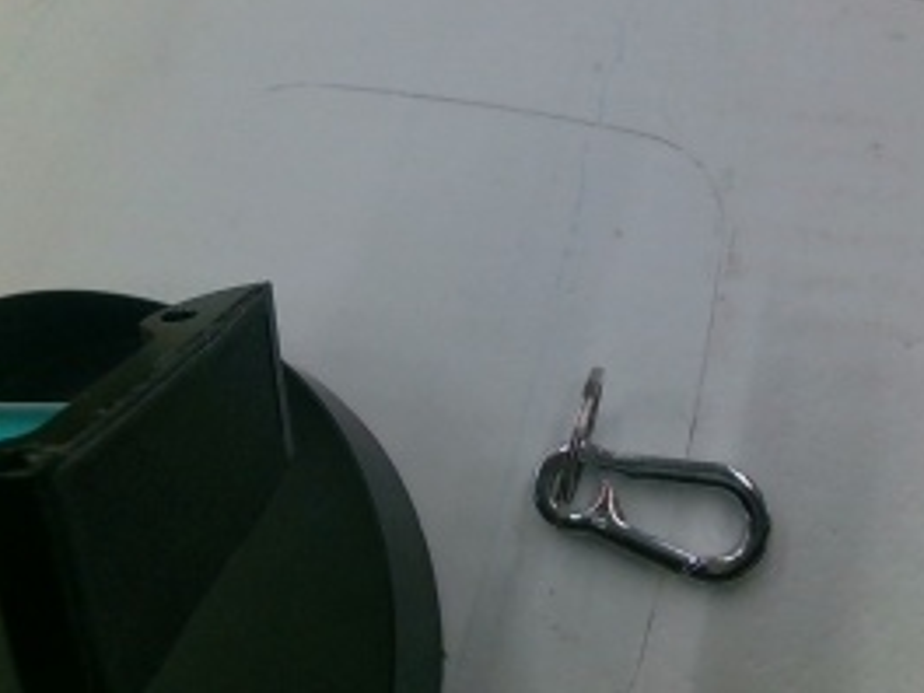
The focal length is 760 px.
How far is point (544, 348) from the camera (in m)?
0.17
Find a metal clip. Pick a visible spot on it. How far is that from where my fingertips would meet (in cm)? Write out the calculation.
Where the fingertips would meet: pixel (640, 314), depth ≈ 11.2 cm
Metal clip: pixel (579, 456), depth ≈ 16.0 cm
Ahead = object depth − fingertip depth = 16.0 − 11.2 = 4.8 cm
Right of the fingertips ≈ -0.8 cm
Down from the fingertips ≈ 3.3 cm
Distance = √(ahead² + right² + down²) = √(4.8² + (-0.8)² + 3.3²) = 5.9 cm
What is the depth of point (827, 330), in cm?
16.8
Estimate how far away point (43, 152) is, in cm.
21.1
